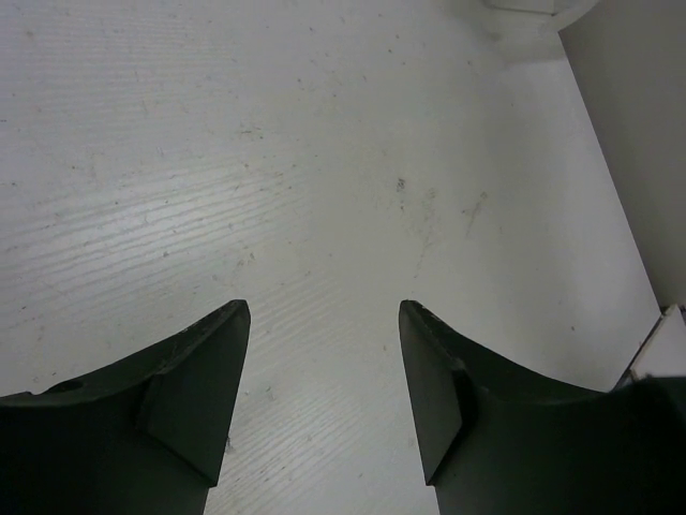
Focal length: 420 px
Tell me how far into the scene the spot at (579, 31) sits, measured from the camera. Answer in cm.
53.7 cm

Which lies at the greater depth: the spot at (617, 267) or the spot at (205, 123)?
the spot at (617, 267)

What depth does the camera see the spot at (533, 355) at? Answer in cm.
35.5 cm

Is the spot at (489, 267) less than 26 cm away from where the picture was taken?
no

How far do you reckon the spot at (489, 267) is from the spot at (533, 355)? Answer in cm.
8.8 cm

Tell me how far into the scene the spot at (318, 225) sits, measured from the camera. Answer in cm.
25.2 cm

